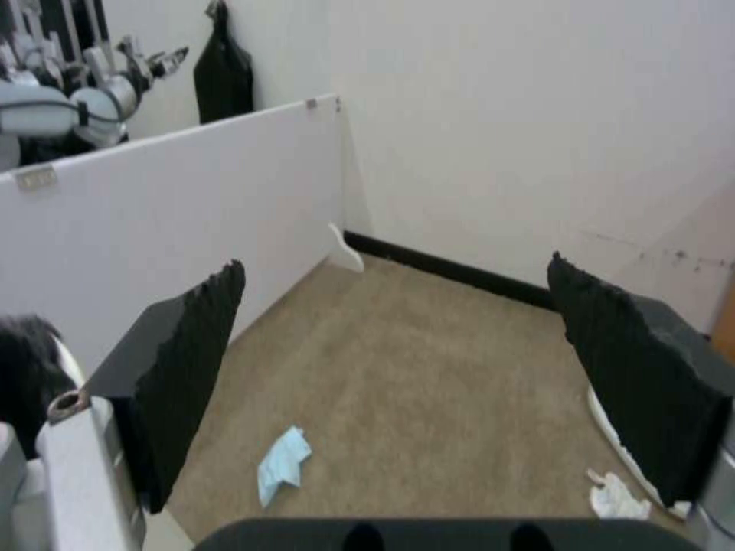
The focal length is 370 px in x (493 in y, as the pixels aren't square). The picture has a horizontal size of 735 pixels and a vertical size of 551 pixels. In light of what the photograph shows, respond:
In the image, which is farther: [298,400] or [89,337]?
[298,400]

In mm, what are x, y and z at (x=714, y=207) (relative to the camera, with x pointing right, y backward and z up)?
(841, -895, 123)

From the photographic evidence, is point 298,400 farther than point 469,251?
No

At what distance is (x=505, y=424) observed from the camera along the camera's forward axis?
31.48 inches

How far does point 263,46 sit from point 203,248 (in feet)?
2.604

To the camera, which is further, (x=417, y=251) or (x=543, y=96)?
(x=417, y=251)

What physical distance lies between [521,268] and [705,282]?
441 millimetres

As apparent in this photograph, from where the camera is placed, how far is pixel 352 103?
125.4 cm

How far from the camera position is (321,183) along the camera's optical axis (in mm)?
1225

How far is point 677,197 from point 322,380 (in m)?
0.942

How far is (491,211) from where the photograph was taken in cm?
113.8

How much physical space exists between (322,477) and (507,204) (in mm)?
790

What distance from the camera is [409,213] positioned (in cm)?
126.5

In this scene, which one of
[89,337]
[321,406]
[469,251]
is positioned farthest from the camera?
[469,251]

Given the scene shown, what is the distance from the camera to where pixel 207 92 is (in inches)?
59.39

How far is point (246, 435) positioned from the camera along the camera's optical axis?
752 mm

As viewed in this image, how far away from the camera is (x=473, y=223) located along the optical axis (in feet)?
3.853

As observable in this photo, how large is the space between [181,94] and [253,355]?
3.871 ft

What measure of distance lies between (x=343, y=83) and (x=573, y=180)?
2.445 ft

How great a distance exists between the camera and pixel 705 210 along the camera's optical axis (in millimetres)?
905

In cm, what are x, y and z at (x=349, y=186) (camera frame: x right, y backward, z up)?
(-6.6, -134.9, 24.1)

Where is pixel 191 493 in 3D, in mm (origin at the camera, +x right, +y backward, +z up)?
(-314, -656, -292)

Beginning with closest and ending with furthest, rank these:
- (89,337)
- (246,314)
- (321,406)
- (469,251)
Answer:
(89,337)
(321,406)
(246,314)
(469,251)
